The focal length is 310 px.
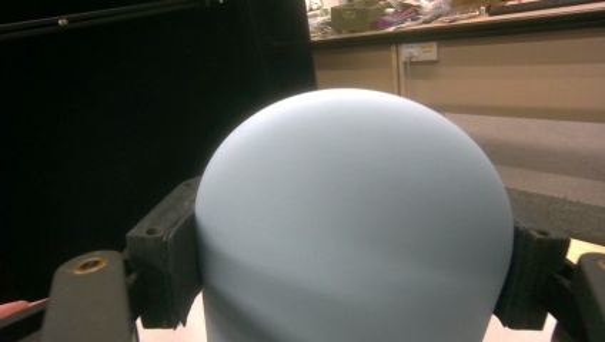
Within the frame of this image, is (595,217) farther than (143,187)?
Yes

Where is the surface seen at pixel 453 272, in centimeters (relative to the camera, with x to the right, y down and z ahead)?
(3.3, 2.2, 6.8)

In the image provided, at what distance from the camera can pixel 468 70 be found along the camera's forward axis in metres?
1.444

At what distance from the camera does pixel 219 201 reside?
2.96 inches

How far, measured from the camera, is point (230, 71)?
4.523ft

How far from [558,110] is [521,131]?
0.415 meters

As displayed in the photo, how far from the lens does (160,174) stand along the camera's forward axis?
49.10 inches

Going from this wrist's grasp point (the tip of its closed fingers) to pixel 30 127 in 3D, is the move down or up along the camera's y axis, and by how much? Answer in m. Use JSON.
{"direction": "up", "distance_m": 0.136}

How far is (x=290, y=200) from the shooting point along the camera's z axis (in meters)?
0.069

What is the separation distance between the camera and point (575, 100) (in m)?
1.282

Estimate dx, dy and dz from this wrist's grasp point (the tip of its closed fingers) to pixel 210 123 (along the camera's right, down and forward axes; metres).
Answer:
(-0.412, -0.217, 1.254)

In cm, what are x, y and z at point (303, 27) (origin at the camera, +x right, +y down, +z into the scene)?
(0.5, -59.5, 128.4)

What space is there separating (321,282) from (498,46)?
161.1 cm

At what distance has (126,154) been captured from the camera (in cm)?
113.8

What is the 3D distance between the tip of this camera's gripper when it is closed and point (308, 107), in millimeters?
45

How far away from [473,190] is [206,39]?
55.12 inches

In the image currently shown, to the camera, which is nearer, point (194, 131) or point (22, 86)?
point (22, 86)

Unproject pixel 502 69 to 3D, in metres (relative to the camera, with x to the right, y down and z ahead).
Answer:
(0.891, -0.452, 1.365)

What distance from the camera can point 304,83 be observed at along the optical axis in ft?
4.549

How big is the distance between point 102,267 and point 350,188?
5.5 cm

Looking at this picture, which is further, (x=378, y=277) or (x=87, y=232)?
(x=87, y=232)

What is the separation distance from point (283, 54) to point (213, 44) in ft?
0.978

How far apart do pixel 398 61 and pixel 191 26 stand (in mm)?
1005

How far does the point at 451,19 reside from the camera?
1382 mm

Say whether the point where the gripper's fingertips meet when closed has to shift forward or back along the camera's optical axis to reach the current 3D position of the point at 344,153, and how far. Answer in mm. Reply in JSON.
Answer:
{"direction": "back", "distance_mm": 44}

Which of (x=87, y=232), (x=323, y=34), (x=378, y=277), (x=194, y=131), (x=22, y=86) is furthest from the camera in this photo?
(x=323, y=34)

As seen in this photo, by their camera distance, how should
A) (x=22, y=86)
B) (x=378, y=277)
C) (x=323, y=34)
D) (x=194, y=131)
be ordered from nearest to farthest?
(x=378, y=277) → (x=22, y=86) → (x=194, y=131) → (x=323, y=34)
